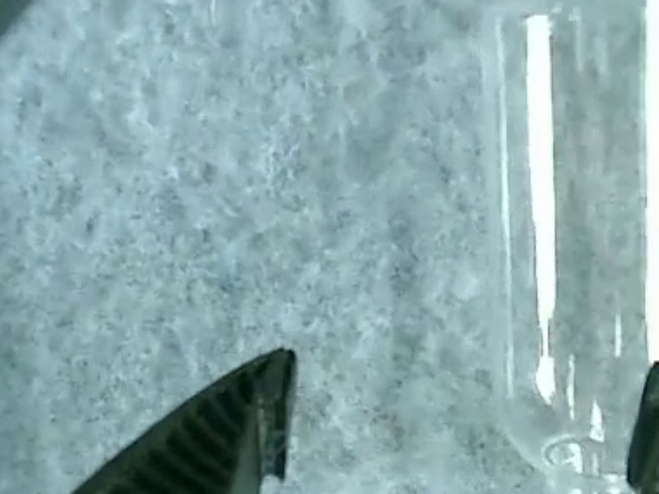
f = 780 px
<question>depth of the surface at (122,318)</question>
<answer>16.0 cm</answer>
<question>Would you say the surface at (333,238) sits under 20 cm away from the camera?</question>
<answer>yes</answer>
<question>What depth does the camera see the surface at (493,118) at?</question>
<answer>16.5 cm</answer>
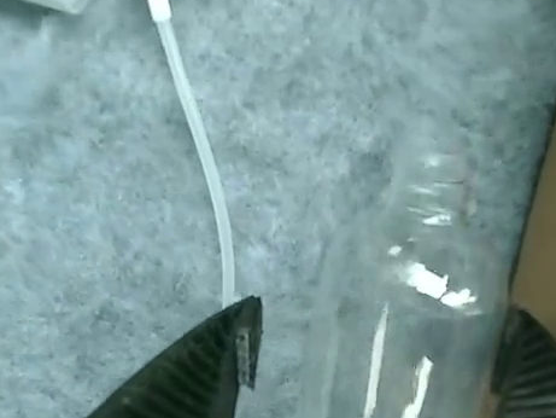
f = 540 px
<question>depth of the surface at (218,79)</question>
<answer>13.3 cm</answer>
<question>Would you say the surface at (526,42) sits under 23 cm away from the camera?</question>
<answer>yes</answer>
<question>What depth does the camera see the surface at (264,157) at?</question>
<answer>13.8 cm</answer>
